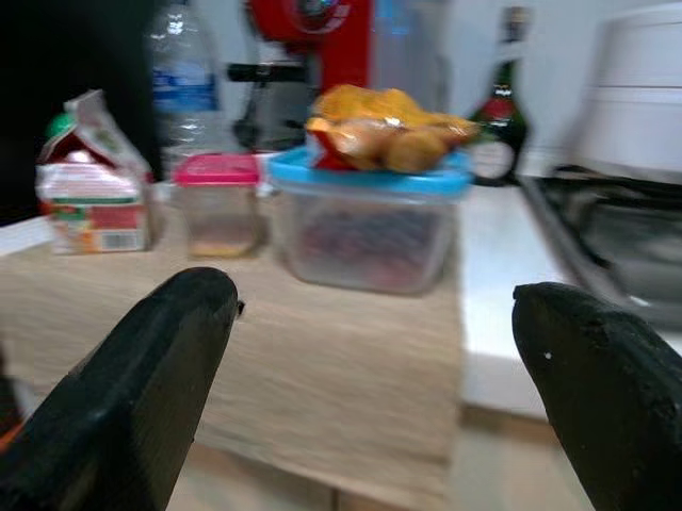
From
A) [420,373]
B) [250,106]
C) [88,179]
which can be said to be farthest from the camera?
[250,106]

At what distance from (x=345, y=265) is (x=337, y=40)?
0.366 meters

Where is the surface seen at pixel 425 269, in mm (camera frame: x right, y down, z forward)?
(50, 11, 257)

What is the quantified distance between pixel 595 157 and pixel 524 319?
1.677 feet

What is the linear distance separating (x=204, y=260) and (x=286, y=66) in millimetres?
381

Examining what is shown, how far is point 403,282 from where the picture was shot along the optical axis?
0.262 metres

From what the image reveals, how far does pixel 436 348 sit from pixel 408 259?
58mm

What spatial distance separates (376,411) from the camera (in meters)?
0.227

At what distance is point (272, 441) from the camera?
0.253 metres

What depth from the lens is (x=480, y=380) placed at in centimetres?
22.5

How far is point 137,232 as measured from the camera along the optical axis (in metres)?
0.313

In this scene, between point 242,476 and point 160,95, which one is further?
point 160,95

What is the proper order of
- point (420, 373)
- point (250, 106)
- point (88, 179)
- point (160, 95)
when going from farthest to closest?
1. point (250, 106)
2. point (160, 95)
3. point (88, 179)
4. point (420, 373)

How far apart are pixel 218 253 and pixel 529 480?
247 millimetres

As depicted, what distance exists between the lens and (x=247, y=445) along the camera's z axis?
0.259 metres

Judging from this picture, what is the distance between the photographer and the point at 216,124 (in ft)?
1.450

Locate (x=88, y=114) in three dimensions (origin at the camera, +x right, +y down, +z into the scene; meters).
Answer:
(-0.182, -0.098, 0.305)

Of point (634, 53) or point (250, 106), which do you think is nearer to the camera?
point (634, 53)

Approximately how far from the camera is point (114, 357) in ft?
0.203

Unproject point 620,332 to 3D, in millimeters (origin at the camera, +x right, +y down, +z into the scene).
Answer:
(45, 13, 69)

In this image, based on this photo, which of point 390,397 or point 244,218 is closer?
point 390,397

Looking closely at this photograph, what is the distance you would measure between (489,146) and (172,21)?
43.0 cm

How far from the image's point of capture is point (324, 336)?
0.230 meters
